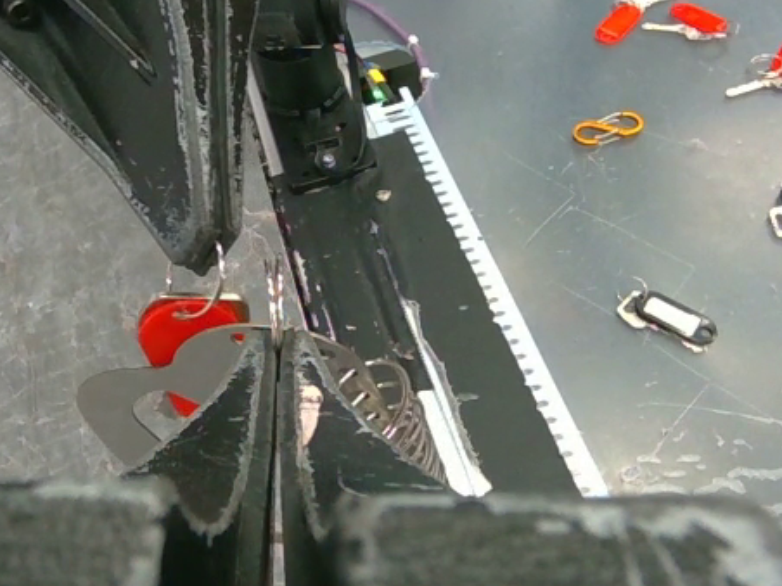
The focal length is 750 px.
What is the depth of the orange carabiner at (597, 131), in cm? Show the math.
Real span ≈ 5.3 cm
Opposite edges: (573, 137), (642, 120)
Span in pixels = √((642 − 573)² + (137 − 120)²) = 71 px
Depth = focal length × real span ÷ span in pixels = 750 × 5.3 ÷ 71 = 56.0 cm
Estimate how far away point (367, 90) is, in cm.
62.9
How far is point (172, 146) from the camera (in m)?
0.15
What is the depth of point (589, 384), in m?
0.44
